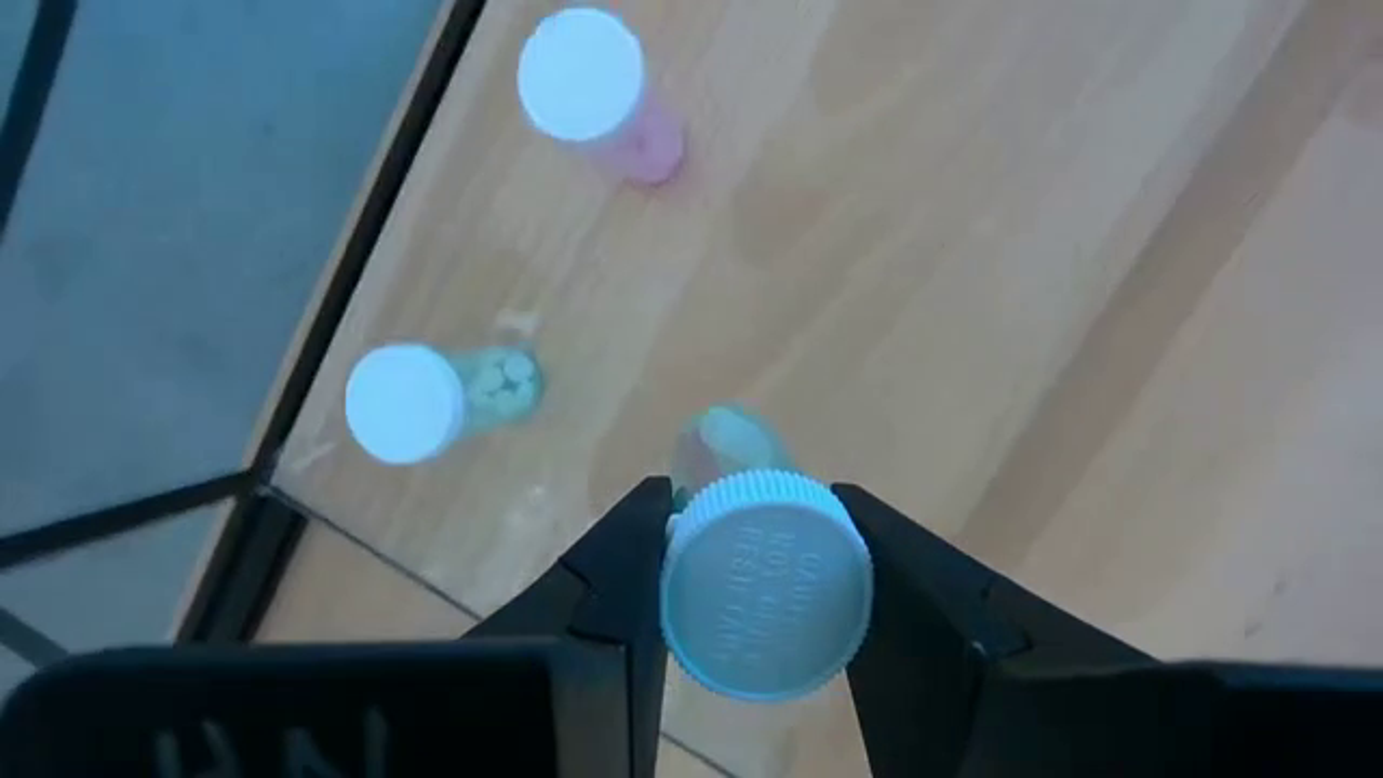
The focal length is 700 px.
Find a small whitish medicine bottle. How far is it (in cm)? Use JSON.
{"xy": [428, 398], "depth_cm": 15.3}
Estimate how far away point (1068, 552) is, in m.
0.24
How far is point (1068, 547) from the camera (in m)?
0.24
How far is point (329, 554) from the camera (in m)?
0.28
